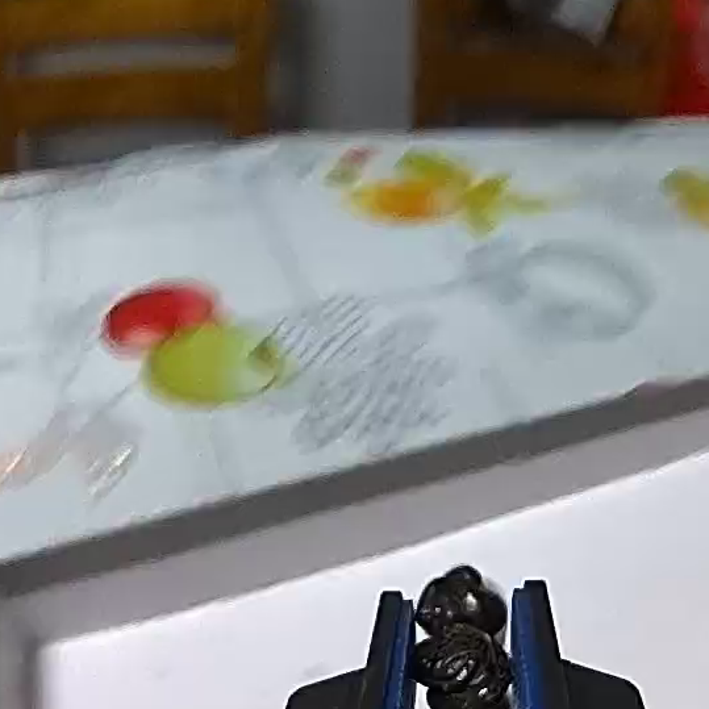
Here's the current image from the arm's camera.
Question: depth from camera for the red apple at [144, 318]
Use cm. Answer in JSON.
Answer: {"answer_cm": 32.0}

